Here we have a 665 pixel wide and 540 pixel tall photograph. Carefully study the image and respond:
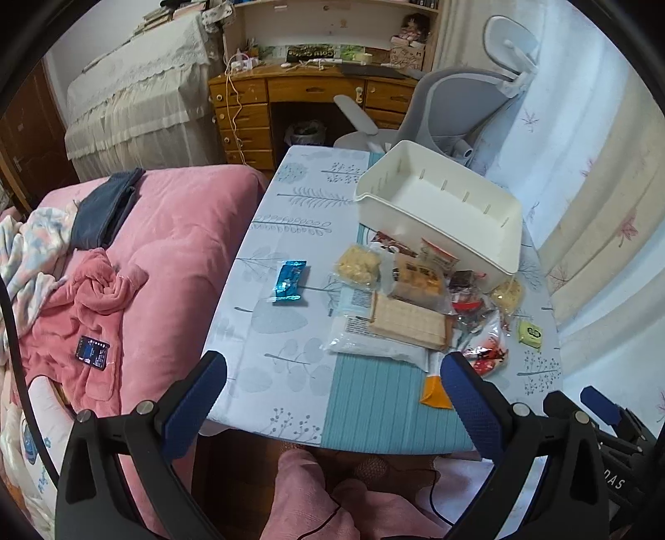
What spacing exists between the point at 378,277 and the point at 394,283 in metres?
0.030

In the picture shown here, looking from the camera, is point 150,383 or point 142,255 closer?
point 150,383

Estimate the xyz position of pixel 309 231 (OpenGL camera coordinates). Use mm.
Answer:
(-40, 93, -473)

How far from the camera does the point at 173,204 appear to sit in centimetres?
70.2

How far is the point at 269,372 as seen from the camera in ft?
1.119

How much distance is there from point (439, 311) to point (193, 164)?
1604 millimetres

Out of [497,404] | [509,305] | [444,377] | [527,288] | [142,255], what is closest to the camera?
[497,404]

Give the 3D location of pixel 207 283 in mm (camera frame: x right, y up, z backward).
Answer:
(-321, -5, -612)

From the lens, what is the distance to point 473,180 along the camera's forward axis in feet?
1.615

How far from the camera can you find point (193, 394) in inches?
3.10

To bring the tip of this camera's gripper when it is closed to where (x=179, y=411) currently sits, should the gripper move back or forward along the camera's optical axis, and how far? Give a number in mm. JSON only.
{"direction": "back", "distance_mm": 62}

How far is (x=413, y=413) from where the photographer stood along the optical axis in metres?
0.315

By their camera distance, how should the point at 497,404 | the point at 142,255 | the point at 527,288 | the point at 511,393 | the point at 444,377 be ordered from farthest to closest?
the point at 142,255, the point at 527,288, the point at 511,393, the point at 444,377, the point at 497,404

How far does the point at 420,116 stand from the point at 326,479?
1235 mm

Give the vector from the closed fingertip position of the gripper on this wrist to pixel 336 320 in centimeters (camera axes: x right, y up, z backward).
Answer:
(0.9, -2.1, -23.2)

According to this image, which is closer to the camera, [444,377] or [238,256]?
[444,377]

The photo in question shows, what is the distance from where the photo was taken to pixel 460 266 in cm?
40.1

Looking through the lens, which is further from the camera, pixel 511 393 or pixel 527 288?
pixel 527 288

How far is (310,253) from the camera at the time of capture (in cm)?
44.8

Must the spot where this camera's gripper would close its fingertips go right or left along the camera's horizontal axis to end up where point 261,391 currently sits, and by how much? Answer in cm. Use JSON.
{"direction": "left", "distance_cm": 9.8}

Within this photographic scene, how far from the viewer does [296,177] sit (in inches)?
21.97

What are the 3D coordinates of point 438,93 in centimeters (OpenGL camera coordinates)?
(27.3, 47.9, -47.8)

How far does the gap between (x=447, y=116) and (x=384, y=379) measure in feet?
2.450

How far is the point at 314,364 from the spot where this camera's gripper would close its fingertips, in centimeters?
23.6

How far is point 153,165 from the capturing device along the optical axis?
1.285 metres

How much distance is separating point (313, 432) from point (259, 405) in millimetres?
84

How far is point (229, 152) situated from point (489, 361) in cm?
164.2
